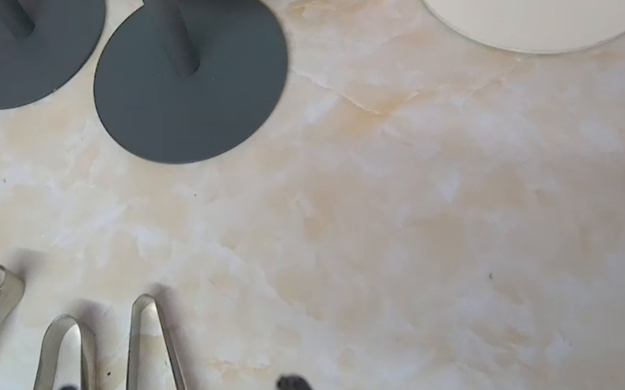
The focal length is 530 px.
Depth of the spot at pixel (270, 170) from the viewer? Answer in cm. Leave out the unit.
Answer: 32.9
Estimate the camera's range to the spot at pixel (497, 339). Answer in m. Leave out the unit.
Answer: 0.292
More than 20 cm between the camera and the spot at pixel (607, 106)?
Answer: Yep.
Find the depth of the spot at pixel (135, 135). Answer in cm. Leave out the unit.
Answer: 33.9
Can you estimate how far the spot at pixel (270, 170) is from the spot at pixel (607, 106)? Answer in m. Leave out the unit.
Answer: 0.186
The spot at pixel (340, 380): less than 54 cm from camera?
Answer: Yep.
